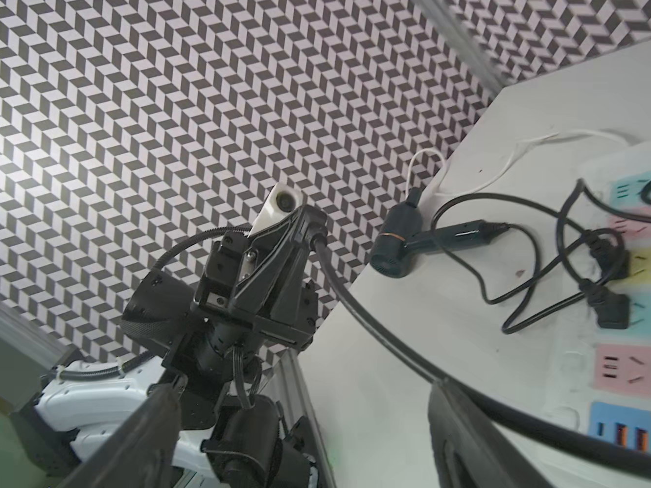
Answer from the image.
Own-frame vertical fingertip shift toward the power strip located at x=624, y=393 ... Down.
the power strip located at x=624, y=393 side relative to gripper (left/right) ... Right.
range to the black plug located at x=608, y=303 from gripper tips ... 29.1 cm.
camera range to the power strip located at x=624, y=393 ... 22.0 cm.
